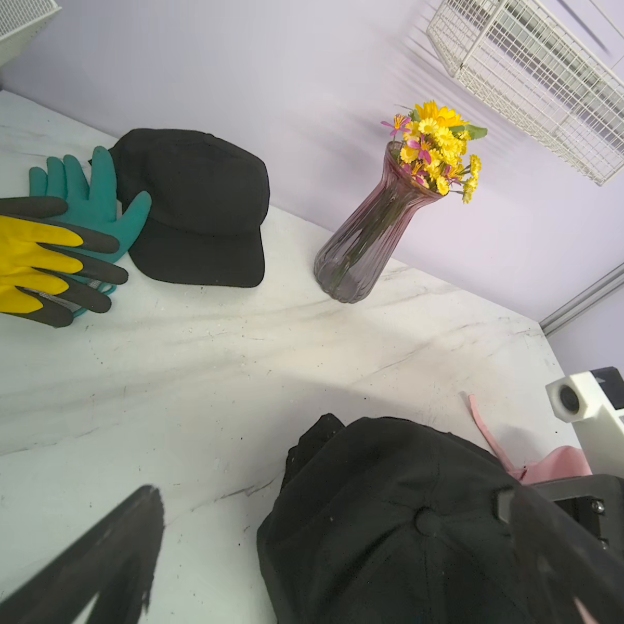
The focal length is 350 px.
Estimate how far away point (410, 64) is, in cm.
49.8
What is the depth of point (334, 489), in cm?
24.6
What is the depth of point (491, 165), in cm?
61.7
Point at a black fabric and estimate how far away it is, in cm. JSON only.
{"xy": [204, 178], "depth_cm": 43.9}
